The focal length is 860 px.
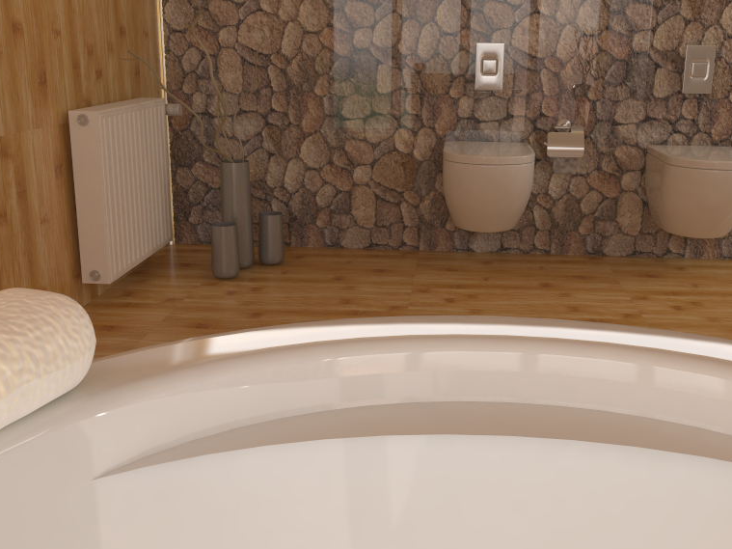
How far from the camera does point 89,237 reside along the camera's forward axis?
2992 mm

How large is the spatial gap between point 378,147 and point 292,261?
64cm

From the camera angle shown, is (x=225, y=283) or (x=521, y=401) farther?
(x=225, y=283)

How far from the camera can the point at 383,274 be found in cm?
354

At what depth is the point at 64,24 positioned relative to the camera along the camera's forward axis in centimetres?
288

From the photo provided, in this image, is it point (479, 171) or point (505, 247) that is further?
point (505, 247)

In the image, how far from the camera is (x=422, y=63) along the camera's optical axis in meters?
3.70

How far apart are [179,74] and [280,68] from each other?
1.49ft

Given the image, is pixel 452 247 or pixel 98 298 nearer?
pixel 98 298

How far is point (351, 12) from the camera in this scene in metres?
3.67

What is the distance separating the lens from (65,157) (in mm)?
2925

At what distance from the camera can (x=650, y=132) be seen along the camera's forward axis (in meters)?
3.67

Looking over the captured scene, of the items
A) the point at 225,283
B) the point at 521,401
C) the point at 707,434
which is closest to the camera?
the point at 707,434

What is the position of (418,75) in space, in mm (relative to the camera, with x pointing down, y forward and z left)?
(-866, 3711, -227)

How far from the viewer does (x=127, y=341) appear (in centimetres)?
276

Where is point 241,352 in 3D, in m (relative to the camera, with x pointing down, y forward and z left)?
(0.06, 0.70, 0.10)

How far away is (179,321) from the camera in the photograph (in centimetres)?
295

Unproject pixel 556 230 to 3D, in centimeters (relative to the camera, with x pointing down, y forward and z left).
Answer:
(-20, 383, -86)

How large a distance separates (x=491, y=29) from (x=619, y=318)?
4.62ft

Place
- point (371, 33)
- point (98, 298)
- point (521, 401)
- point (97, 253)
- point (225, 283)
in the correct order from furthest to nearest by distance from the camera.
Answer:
point (371, 33) > point (225, 283) > point (98, 298) > point (97, 253) > point (521, 401)

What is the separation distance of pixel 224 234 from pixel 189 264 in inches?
14.3

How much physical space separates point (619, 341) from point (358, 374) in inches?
8.9

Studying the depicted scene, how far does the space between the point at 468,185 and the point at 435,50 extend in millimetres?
709
